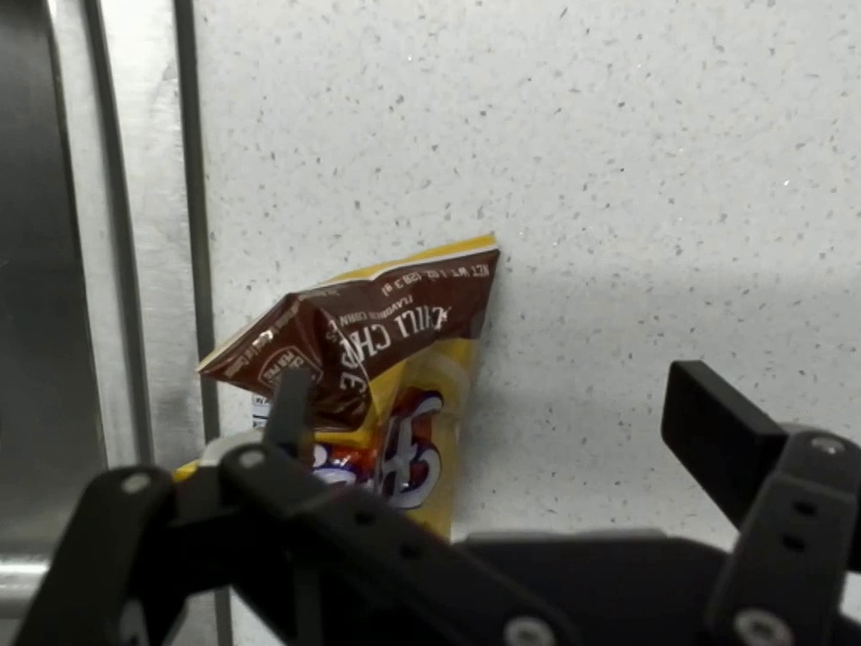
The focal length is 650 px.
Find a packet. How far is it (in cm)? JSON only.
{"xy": [381, 328], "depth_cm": 22.0}
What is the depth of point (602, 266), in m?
0.261
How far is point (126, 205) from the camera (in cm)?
25.0
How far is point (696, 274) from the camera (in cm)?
26.2
